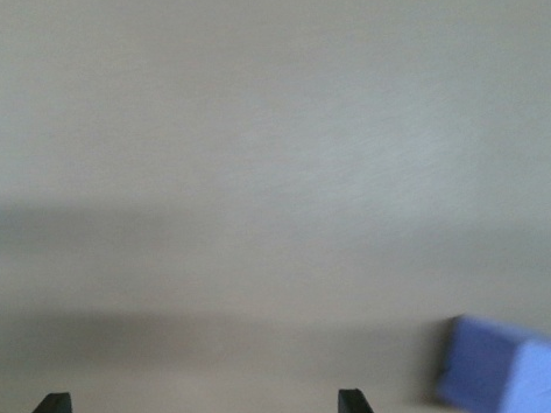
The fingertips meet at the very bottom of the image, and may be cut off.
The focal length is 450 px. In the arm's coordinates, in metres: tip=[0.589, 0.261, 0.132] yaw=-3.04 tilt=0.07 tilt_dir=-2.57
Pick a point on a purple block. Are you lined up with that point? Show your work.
Purple block: pixel (532, 386)
Where the gripper would land: (205, 306)
Gap right in the picture ≈ 0.186 m
Gap up in the picture ≈ -0.040 m
Picture right, in the arm's axes = (cos(yaw), sin(yaw)) = (cos(-3.04), sin(-3.04)) = (-0.995, -0.101)
Picture up, in the arm's axes = (-sin(yaw), cos(yaw)) = (0.101, -0.995)
Move = gap right * picture right + gap up * picture up = 0.186 * (-0.995, -0.101) + (-0.040) * (0.101, -0.995) = (-0.189, 0.021) m
New position = tip + move = (0.589, 0.261) + (-0.189, 0.021) = (0.400, 0.282) m
Length of the move = sqrt((-0.189)^2 + 0.021^2) = 0.190 m
Lined up (within 0.02 m)? 0.190 >= 0.02, so no
